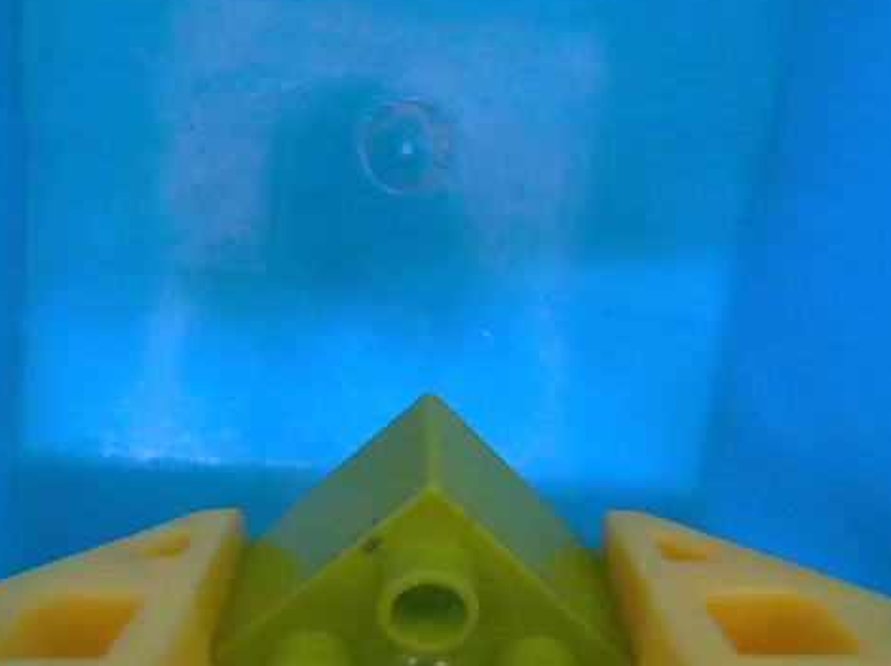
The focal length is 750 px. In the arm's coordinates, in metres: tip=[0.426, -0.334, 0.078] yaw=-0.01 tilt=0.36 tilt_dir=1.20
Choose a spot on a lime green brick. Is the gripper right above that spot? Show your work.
Lime green brick: at (432, 484)
Where the gripper would land: (422, 556)
Offset right in the image ≈ -0.002 m
Offset up in the image ≈ 0.016 m
Image right, in the arm's axes = (cos(yaw), sin(yaw)) = (cos(-0.01), sin(-0.01)) = (1.000, -0.010)
Image up, in the arm's axes = (-sin(yaw), cos(yaw)) = (0.010, 1.000)
Move = offset right * image right + offset up * image up = -0.002 * (1.000, -0.010) + 0.016 * (0.010, 1.000) = (-0.002, 0.016) m
New position = tip + move = (0.426, -0.334) + (-0.002, 0.016) = (0.424, -0.318) m
Length of the move = sqrt((-0.002)^2 + 0.016^2) = 0.016 m
Lined up (within 0.02 m)? 0.016 < 0.02, so yes
